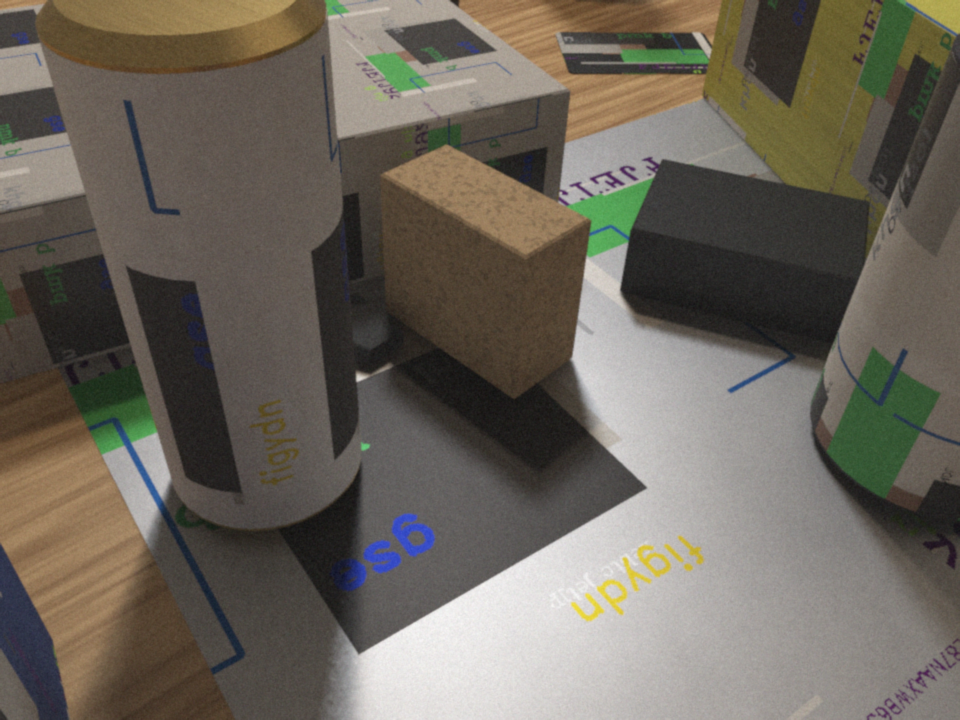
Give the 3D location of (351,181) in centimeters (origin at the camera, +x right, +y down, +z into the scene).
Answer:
(-4.2, -5.9, 29.2)

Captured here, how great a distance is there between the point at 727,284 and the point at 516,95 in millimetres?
98

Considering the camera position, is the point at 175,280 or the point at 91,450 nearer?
the point at 175,280

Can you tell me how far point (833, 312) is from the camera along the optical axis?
0.296 metres

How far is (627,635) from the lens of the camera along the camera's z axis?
0.218 m

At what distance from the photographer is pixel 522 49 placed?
0.482 meters

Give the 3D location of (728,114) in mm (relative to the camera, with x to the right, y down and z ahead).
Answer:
(118, -117, 422)

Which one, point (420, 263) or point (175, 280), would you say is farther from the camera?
point (420, 263)

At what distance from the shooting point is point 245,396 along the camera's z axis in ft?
0.658

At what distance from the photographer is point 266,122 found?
0.162 metres

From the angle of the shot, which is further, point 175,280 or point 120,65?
point 175,280

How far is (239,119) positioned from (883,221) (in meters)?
0.165

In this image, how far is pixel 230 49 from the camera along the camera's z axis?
0.152m

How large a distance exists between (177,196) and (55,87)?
1.15 inches

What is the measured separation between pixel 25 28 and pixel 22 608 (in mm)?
245

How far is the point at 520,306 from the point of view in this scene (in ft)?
0.832

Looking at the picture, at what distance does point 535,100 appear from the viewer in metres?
0.309
